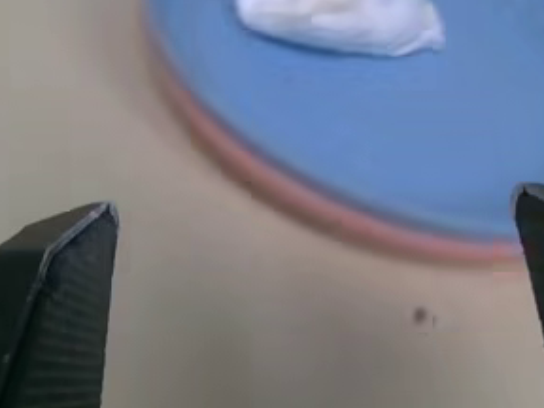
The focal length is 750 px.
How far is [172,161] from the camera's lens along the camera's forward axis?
0.25m

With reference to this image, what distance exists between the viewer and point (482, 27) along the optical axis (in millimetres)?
331

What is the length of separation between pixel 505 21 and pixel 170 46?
161mm

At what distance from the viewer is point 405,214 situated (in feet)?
0.73

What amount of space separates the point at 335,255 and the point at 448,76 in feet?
0.39

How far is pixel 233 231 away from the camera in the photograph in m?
0.23

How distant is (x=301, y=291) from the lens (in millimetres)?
220

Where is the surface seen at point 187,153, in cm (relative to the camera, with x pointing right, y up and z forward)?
(-2.8, 1.7, 24.9)

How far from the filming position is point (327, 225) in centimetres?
23.8

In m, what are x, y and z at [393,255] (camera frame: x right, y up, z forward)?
(0.038, -0.016, 0.236)

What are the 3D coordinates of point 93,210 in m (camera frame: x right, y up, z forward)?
(-0.022, -0.001, 0.091)

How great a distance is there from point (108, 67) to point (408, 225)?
4.86 inches

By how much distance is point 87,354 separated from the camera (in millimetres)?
81

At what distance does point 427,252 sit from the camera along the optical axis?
0.777 ft

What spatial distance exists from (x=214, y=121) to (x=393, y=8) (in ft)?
0.34

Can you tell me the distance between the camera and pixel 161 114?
0.851ft
